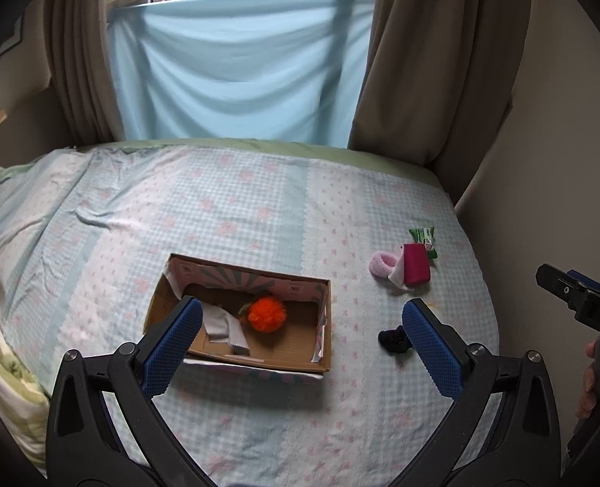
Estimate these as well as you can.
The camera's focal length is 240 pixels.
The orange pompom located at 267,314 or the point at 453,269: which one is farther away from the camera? the point at 453,269
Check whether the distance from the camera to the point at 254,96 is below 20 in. no
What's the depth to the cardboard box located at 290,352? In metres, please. 0.431 m
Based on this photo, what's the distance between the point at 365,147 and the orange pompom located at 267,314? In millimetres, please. 780 mm
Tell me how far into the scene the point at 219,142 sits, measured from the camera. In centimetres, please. 82.2 cm
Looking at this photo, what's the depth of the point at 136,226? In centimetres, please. 56.8 cm
